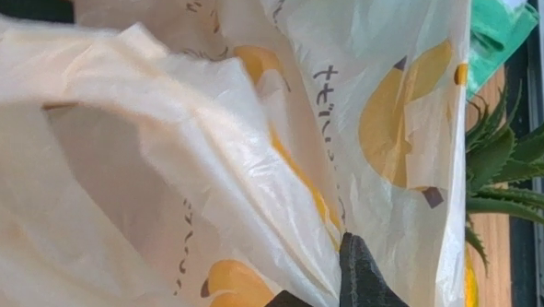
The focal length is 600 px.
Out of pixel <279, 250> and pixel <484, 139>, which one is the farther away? Pixel <484, 139>
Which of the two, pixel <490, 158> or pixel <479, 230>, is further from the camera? Pixel <479, 230>
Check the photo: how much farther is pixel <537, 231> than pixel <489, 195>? 15.7 cm
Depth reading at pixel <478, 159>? 29.2 cm
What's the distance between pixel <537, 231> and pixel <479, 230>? 5.9 cm
